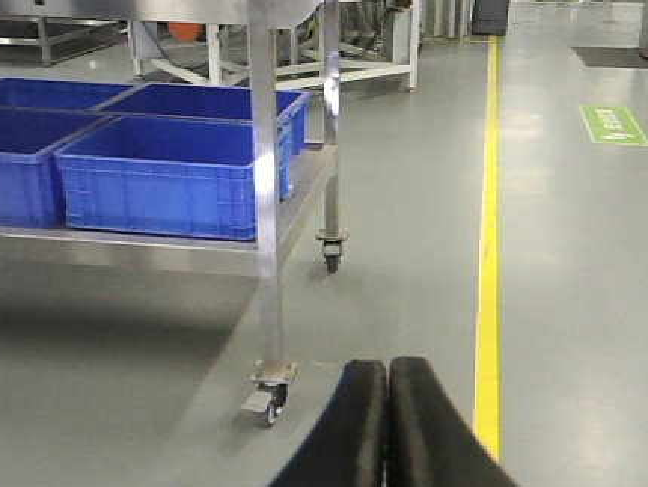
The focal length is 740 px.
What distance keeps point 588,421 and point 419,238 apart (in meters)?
1.007

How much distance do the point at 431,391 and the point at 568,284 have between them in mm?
2222

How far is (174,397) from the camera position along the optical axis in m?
1.722

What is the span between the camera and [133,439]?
1.589 metres

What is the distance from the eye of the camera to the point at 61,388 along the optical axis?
175.6cm

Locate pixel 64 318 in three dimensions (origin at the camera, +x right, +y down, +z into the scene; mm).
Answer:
(-679, 197, 2041)

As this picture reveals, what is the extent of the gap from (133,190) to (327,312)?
69.0 centimetres

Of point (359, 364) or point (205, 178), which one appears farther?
point (205, 178)

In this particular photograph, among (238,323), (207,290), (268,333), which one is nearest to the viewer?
(268,333)

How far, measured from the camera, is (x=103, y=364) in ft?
6.046

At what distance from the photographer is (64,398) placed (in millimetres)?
1721

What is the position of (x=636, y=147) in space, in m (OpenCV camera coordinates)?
(1.492, -0.462, 3.464)

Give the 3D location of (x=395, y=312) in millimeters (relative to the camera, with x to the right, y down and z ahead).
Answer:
(198, 192, 2053)

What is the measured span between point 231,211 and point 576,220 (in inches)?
61.10

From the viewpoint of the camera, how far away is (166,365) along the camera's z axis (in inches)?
72.20

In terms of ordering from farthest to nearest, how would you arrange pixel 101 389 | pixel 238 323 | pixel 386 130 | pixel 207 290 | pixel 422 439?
pixel 386 130 → pixel 207 290 → pixel 238 323 → pixel 101 389 → pixel 422 439

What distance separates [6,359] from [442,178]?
5.907 ft

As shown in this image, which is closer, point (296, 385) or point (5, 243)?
point (5, 243)

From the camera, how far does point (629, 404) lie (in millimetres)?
1667

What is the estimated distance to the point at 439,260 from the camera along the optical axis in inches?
92.71

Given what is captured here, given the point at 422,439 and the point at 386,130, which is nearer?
the point at 422,439

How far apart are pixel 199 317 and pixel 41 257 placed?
0.547m

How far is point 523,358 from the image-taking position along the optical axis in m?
1.838
